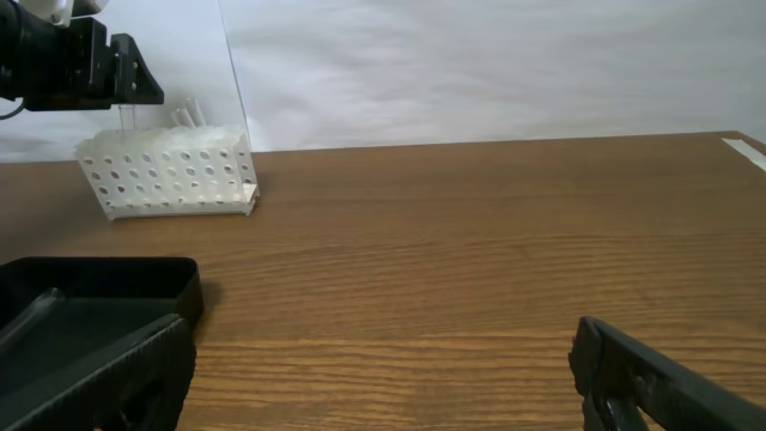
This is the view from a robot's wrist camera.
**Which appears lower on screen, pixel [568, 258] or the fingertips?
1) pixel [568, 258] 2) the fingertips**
2)

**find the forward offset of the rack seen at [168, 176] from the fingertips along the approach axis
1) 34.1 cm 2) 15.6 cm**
1)

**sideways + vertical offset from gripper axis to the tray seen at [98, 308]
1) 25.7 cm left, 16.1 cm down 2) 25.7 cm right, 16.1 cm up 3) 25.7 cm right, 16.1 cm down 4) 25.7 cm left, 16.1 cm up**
1)

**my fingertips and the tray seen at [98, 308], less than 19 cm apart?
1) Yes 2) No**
2)

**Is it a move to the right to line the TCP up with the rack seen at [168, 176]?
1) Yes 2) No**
2)

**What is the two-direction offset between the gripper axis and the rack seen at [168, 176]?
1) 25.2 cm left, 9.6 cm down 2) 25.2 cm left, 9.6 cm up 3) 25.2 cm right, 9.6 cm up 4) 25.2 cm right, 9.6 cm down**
1)

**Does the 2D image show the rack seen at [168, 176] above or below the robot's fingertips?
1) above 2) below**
1)

